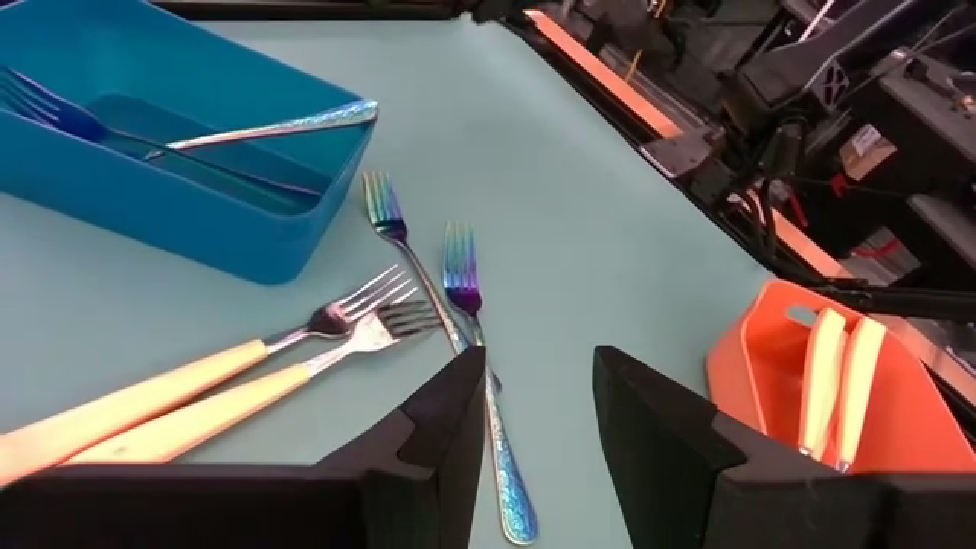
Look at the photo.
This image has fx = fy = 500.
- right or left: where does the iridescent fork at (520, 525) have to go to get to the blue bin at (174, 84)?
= left
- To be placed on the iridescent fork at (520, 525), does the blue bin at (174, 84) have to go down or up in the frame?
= down
